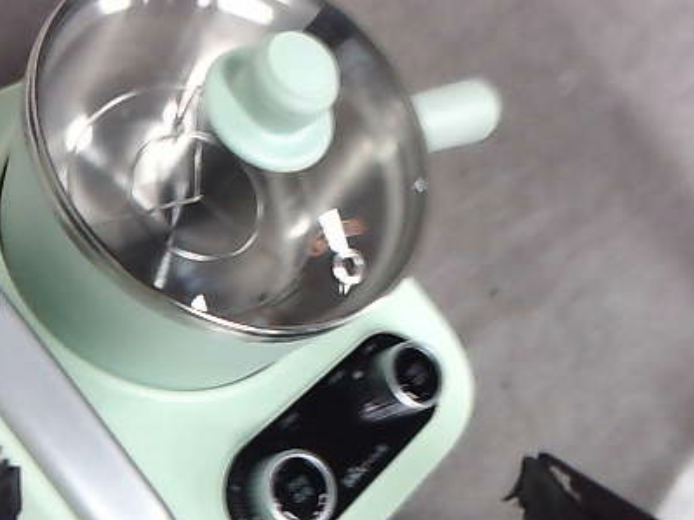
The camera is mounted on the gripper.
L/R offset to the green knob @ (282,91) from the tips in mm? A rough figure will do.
2 mm to the right
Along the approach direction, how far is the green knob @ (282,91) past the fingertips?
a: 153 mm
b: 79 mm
a: 153 mm
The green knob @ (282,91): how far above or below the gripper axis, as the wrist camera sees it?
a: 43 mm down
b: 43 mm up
b: 43 mm up
